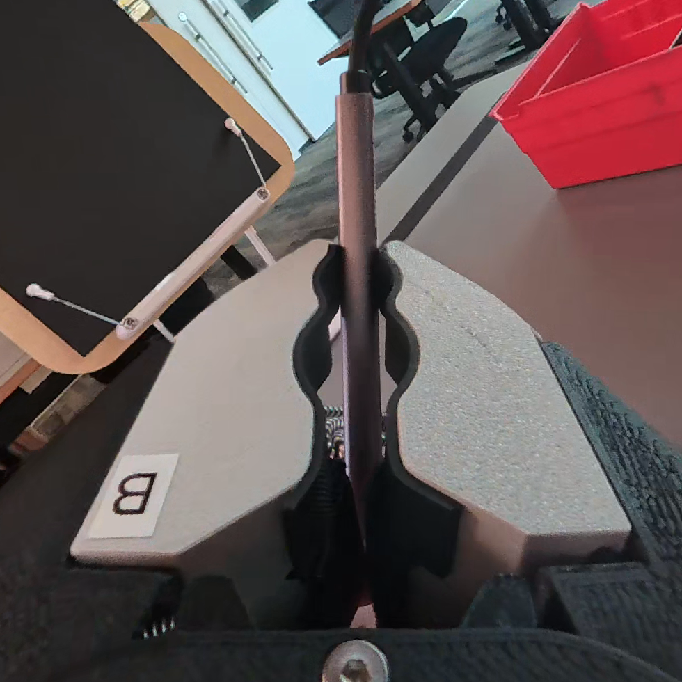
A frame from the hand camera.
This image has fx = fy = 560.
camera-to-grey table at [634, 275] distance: 15.3 in
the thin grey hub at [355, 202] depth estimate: 4.7 in
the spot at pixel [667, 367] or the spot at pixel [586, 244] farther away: the spot at pixel [586, 244]
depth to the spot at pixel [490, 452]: 3.0 in
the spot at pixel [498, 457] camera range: 3.0 in
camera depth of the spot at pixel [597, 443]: 3.0 in
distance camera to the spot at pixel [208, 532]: 2.7 in
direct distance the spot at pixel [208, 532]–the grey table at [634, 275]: 15.6 in
